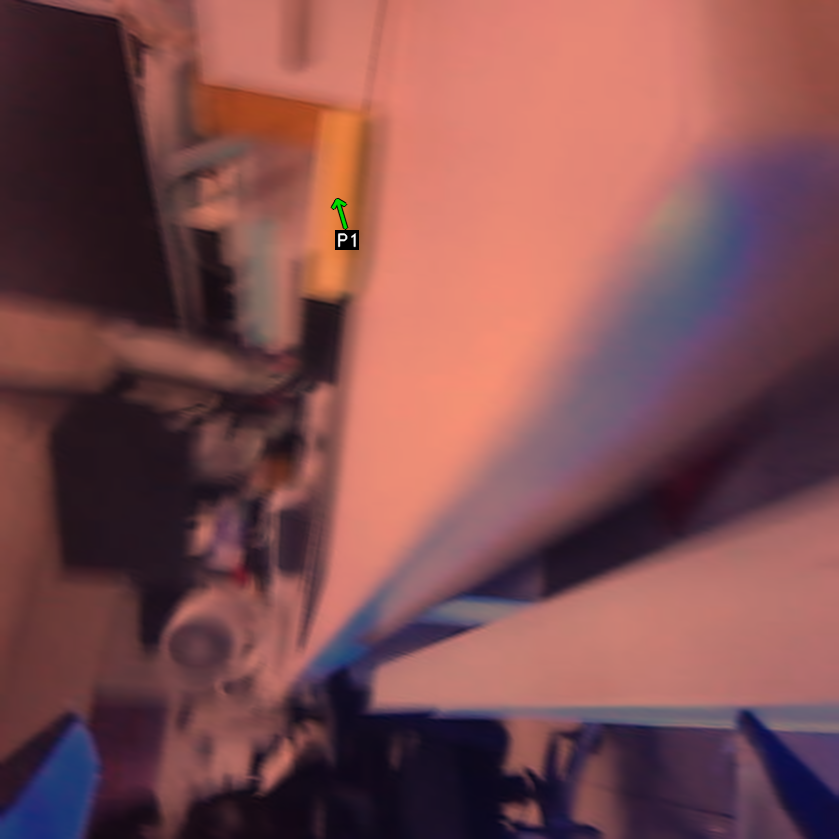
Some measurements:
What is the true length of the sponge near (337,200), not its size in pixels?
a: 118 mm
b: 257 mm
a: 118 mm
